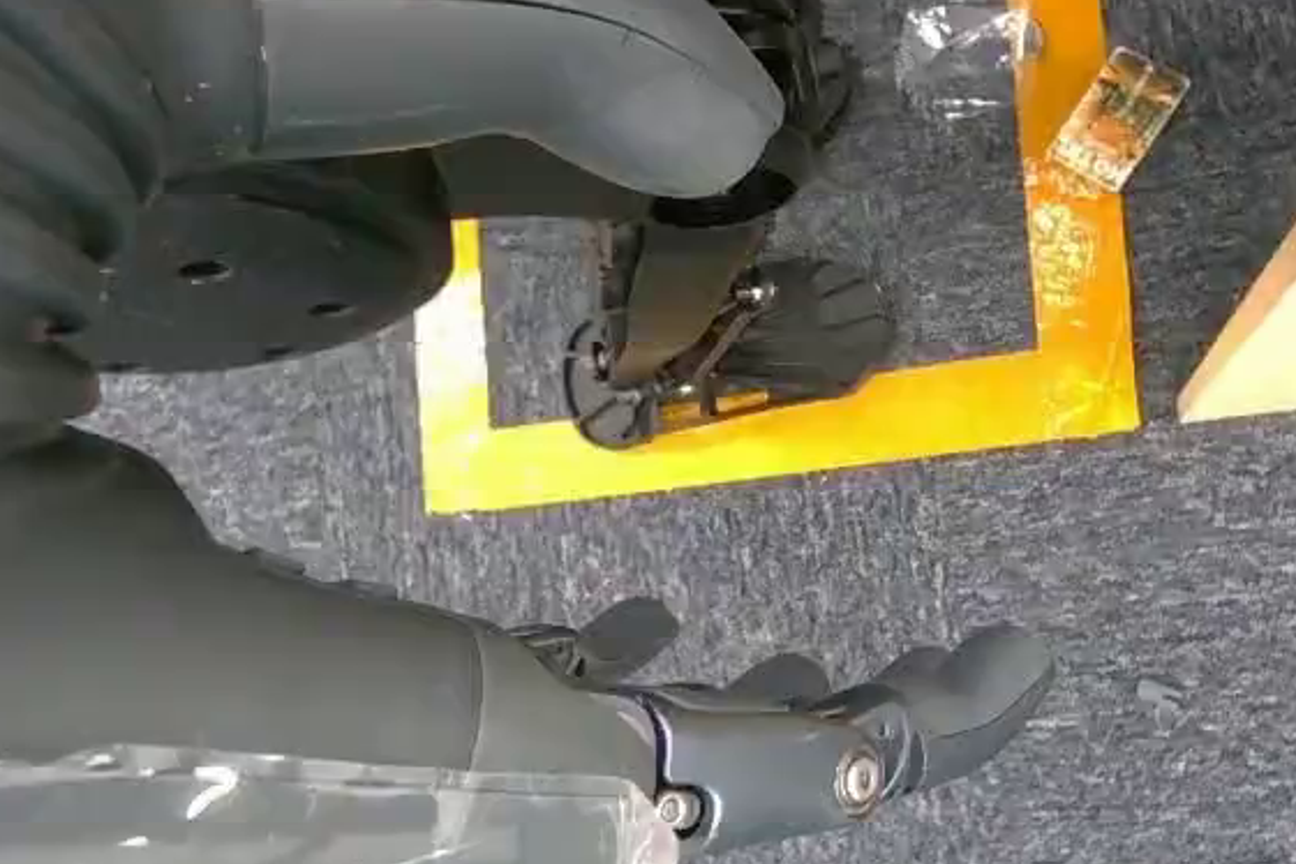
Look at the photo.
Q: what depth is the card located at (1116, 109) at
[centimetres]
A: 65.8
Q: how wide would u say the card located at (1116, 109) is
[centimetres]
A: 5.3
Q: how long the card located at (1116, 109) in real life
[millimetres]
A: 86
